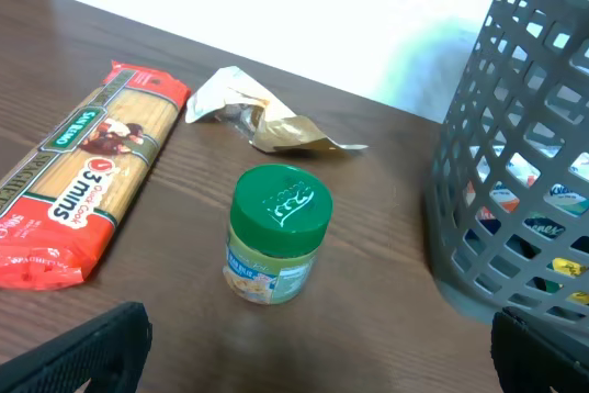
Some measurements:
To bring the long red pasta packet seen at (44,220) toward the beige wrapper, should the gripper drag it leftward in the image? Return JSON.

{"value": "no"}

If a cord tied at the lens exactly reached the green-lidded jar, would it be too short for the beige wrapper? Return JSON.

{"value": "yes"}

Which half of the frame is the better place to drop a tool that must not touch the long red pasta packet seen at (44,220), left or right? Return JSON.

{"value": "right"}

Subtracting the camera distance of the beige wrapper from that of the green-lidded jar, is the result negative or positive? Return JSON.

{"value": "negative"}

